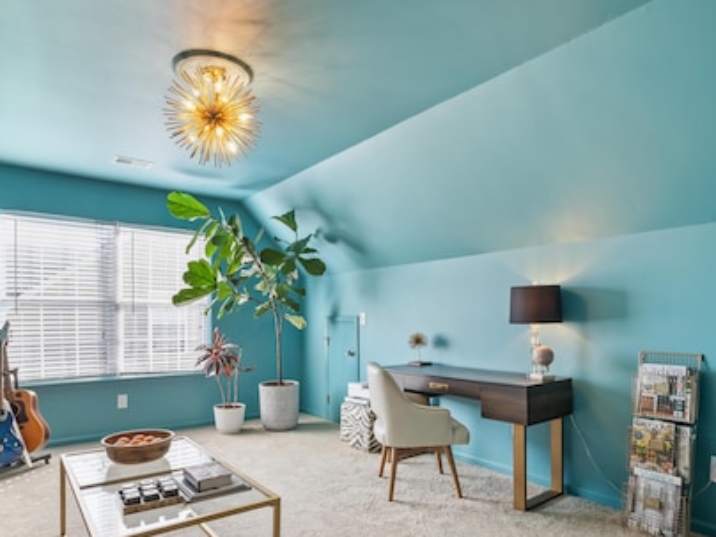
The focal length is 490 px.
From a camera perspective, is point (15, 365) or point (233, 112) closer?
point (233, 112)

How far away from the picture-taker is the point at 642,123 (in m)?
2.44

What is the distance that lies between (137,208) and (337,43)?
10.7ft

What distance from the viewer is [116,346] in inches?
185

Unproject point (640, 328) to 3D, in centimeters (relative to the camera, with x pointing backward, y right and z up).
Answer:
(-282, 164, -36)

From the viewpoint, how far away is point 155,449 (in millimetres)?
2096

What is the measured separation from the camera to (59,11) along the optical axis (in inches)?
84.6

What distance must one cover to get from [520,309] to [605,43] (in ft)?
4.97

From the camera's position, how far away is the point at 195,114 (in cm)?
258

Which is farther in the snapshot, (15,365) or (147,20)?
(15,365)

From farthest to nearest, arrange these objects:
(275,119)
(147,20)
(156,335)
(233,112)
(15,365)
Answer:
(156,335), (15,365), (275,119), (233,112), (147,20)

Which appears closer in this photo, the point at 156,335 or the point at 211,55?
the point at 211,55

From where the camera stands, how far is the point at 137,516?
5.63ft

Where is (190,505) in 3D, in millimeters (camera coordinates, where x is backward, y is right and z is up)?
(-1818, -638, -910)

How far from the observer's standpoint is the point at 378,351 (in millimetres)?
4715

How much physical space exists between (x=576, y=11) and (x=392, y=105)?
1144 mm

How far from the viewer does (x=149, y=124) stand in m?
3.35

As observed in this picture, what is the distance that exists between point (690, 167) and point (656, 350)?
1.00 metres

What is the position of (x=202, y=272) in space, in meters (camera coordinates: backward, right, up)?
(-4.71, -1.46, -0.05)

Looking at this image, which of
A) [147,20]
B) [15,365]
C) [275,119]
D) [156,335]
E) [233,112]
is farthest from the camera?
[156,335]

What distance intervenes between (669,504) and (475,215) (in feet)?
6.81

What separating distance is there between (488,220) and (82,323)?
3708mm

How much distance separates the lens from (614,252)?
299 cm
